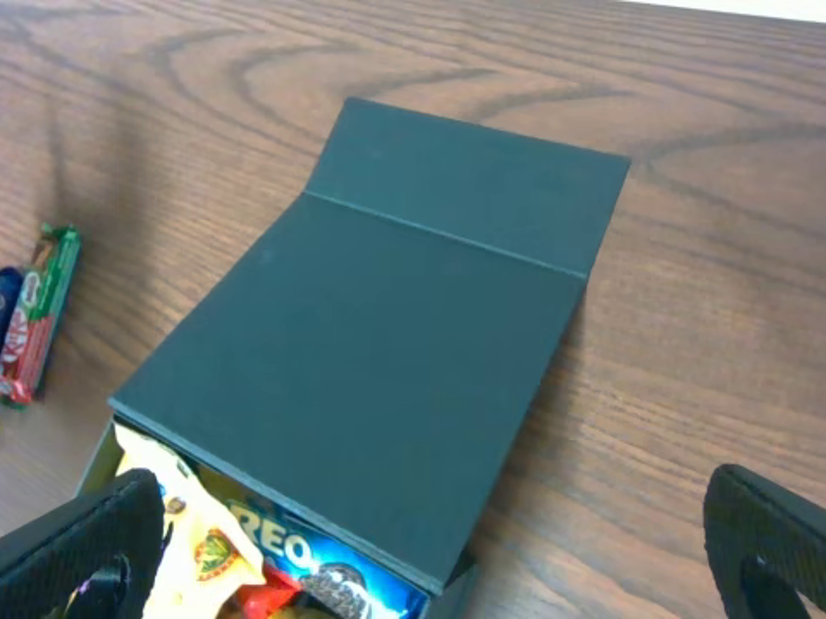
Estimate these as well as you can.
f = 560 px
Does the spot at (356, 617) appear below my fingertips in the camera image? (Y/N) Y.
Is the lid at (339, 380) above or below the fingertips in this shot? In the shot, the lid at (339, 380) is above the fingertips.
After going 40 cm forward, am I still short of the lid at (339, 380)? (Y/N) N
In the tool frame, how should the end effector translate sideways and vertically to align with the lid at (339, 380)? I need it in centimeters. You'd move 4.5 cm left and 8.5 cm down.
